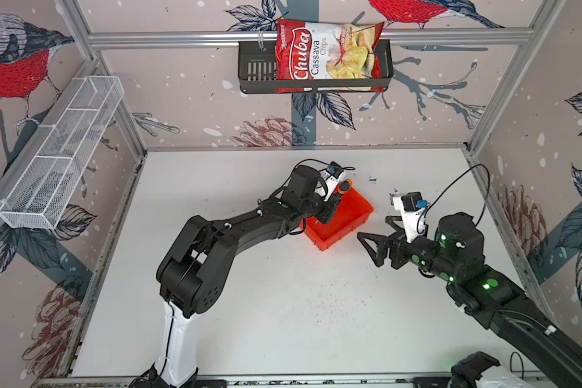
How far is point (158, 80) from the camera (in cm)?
107.3
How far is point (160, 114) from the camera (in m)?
1.167
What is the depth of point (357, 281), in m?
0.921
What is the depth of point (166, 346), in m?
0.592
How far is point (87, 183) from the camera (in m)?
0.973
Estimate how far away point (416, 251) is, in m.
0.661
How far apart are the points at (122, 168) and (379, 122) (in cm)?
89.4
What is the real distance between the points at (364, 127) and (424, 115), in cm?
20.1
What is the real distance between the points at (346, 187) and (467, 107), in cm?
55.8
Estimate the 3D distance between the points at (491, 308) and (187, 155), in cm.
100.9
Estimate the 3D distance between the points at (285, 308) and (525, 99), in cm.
88.2
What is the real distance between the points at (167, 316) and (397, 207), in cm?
45.5
